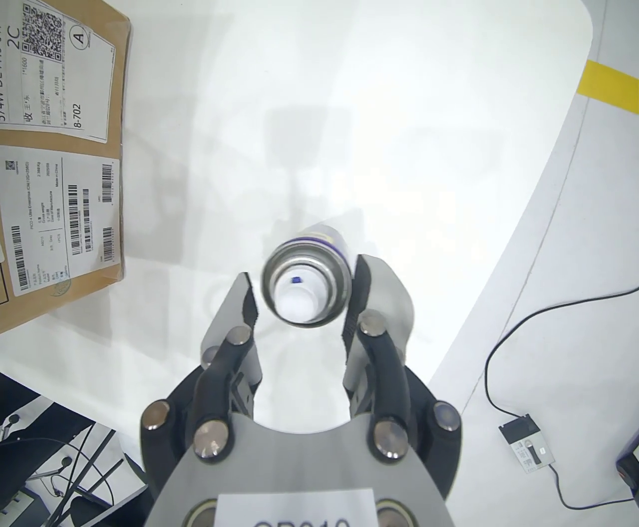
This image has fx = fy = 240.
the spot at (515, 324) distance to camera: 78 cm
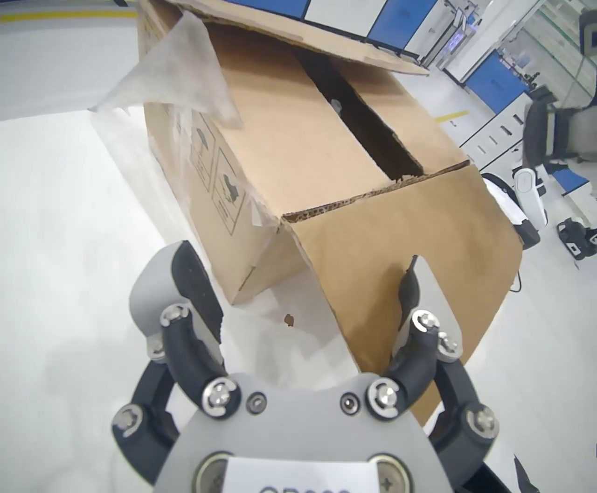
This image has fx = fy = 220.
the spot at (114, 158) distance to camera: 25 cm
